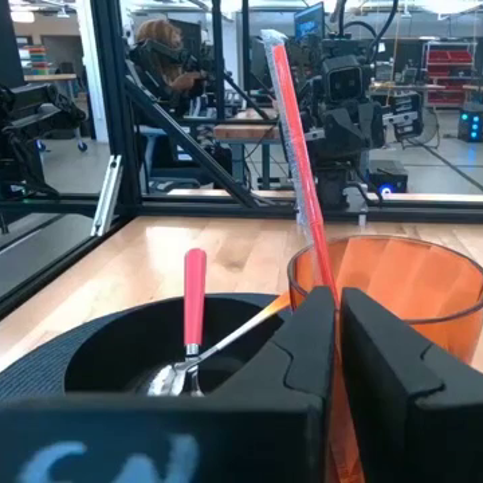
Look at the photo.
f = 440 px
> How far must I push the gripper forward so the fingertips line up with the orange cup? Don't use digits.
eleven centimetres
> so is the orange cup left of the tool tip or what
no
